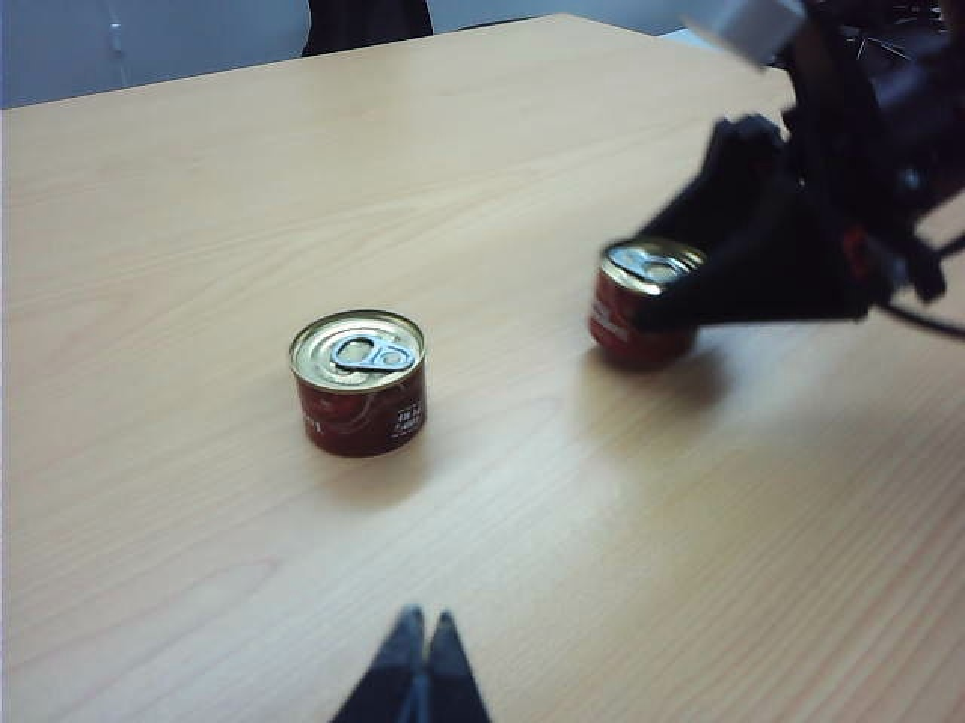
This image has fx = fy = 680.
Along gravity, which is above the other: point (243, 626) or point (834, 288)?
point (834, 288)
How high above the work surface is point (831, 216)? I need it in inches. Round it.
4
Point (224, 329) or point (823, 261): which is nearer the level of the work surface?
point (224, 329)
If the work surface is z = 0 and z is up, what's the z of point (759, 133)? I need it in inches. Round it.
4
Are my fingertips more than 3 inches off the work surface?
yes
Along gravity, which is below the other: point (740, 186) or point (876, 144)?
point (740, 186)
